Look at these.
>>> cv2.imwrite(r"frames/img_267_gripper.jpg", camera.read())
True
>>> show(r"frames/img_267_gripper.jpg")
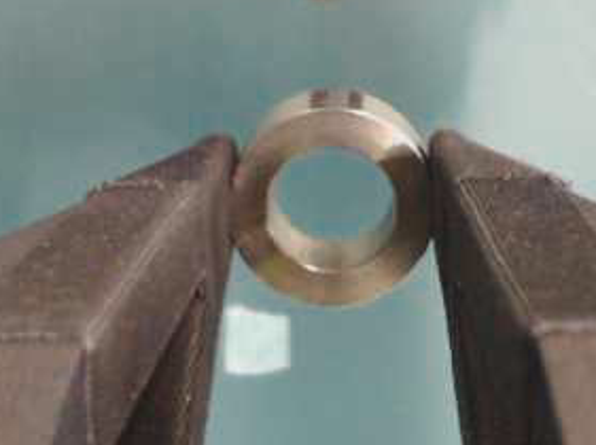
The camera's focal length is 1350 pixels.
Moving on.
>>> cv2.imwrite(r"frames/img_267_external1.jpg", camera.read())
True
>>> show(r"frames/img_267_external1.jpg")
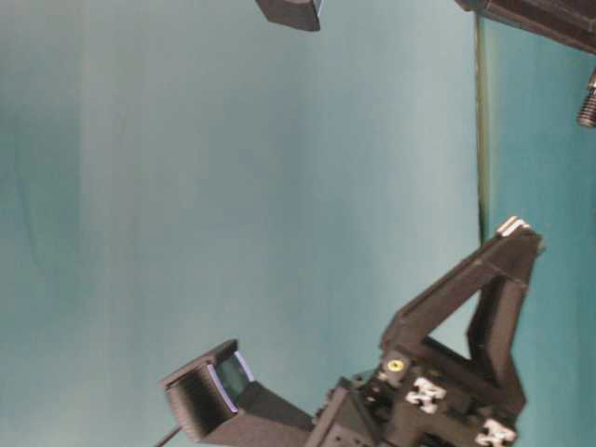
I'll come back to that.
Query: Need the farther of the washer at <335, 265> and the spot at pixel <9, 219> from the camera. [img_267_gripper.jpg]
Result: The spot at pixel <9, 219> is the farther one.
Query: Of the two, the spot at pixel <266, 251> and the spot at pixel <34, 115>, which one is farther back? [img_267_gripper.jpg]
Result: It would be the spot at pixel <34, 115>.
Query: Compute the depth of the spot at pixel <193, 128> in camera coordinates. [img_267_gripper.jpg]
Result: The camera is 9.7 inches from the spot at pixel <193, 128>.
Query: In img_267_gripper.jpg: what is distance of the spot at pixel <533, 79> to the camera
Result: That's 10.0 inches.
